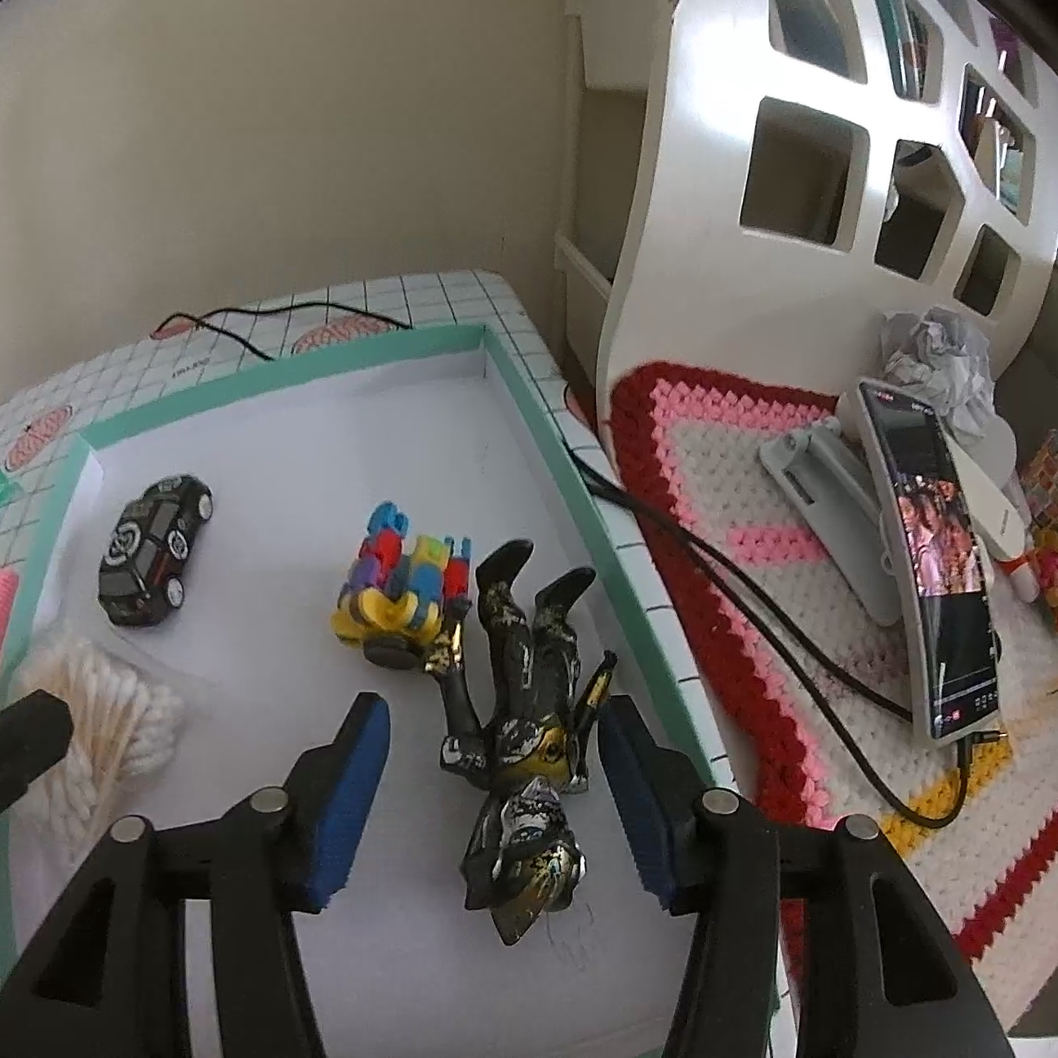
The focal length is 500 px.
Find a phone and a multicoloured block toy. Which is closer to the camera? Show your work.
Phone: at (909, 433), depth ≈ 16.5 cm
Multicoloured block toy: at (396, 595), depth ≈ 13.6 cm
Depths: 13.6 < 16.5
Answer: multicoloured block toy
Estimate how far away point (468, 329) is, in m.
0.23
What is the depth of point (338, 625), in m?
0.14
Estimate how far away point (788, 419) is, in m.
0.24
